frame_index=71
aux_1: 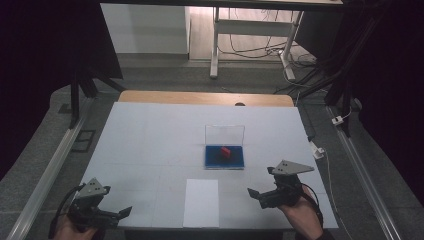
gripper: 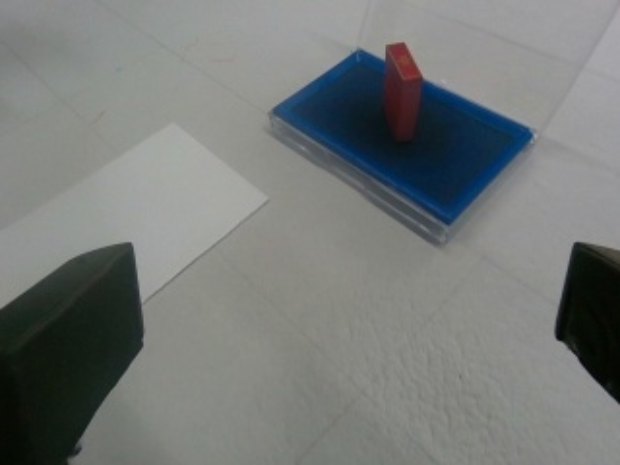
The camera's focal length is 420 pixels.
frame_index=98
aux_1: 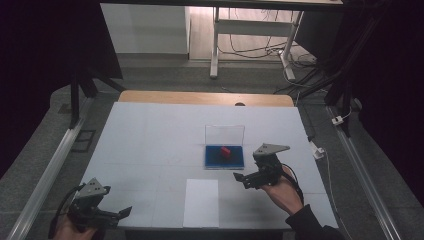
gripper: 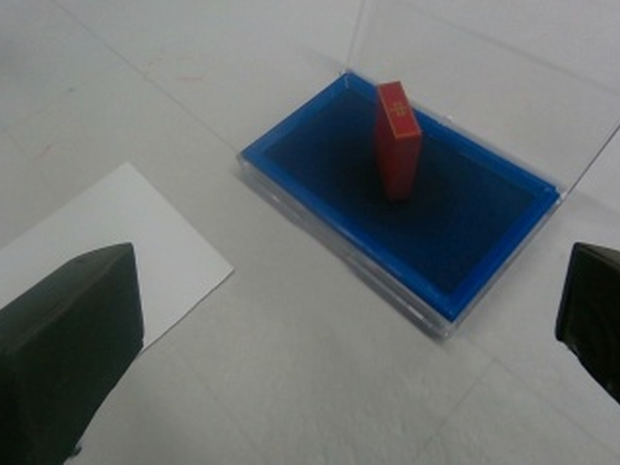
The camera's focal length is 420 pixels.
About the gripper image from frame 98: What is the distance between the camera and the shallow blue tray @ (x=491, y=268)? Approximately 175mm
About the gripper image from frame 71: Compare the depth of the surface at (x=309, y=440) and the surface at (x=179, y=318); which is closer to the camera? The surface at (x=309, y=440)
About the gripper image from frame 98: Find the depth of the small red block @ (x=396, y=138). Approximately 161mm
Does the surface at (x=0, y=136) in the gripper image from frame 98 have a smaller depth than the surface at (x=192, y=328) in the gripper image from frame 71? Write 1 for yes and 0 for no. 0
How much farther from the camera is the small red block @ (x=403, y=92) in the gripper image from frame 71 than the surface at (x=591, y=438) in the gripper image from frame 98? 59mm
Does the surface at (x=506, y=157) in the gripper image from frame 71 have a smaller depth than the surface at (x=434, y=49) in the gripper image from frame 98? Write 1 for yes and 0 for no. 1
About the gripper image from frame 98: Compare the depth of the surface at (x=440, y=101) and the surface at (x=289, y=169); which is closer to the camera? The surface at (x=289, y=169)
